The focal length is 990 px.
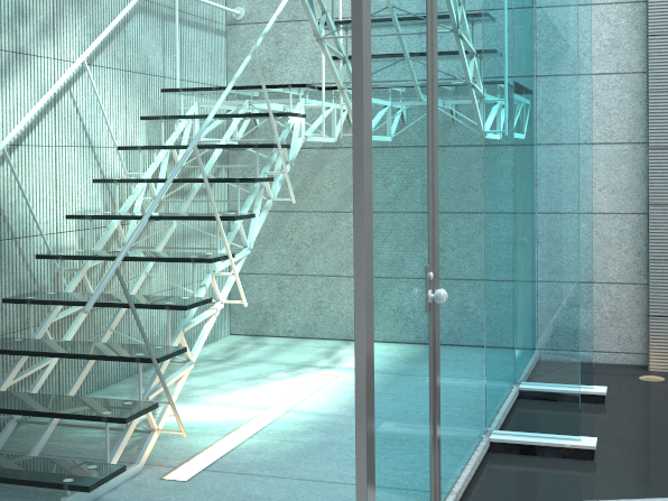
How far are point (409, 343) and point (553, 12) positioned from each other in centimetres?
174

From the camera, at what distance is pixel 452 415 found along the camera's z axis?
11.4ft

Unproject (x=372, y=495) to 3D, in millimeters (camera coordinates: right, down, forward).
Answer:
(94, 593, 2459)

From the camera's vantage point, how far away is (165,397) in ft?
15.9

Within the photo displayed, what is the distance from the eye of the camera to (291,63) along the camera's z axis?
20.5 feet

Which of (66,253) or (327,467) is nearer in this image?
(327,467)

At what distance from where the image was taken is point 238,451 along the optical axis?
3945mm

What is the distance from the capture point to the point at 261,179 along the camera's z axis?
4.51 meters

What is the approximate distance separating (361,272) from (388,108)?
0.49 metres

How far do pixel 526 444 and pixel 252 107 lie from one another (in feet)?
7.98

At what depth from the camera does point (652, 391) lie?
16.8 feet

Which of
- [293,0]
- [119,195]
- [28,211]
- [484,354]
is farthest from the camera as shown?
[293,0]

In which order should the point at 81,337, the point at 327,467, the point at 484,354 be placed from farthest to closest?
the point at 81,337 > the point at 484,354 > the point at 327,467

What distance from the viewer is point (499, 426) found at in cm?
414

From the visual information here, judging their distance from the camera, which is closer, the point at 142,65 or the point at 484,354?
the point at 484,354

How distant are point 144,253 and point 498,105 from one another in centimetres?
162

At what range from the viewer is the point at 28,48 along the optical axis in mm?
4340

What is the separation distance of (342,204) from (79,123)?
198 cm

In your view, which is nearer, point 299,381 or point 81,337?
point 81,337

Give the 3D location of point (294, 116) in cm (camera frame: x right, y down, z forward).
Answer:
(-20, -67, 490)

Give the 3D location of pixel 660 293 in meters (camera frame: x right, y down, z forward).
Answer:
(1.81, 0.23, 5.54)

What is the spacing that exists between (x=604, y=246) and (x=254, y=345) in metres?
2.18

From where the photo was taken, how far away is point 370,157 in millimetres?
2392
